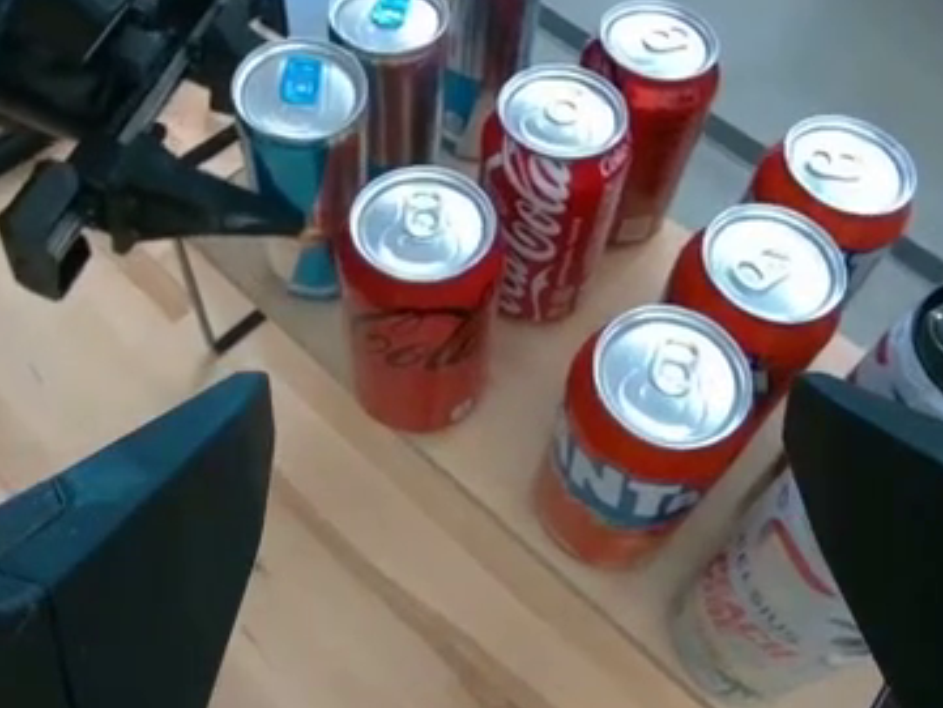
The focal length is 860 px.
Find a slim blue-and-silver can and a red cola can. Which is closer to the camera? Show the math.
Slim blue-and-silver can: at (299, 82), depth: about 33.5 cm
Red cola can: at (651, 53), depth: about 38.3 cm
Depths: 33.5 < 38.3
Closer: slim blue-and-silver can
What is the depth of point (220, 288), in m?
0.615
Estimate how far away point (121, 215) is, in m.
0.338
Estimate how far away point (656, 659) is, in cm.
35.5
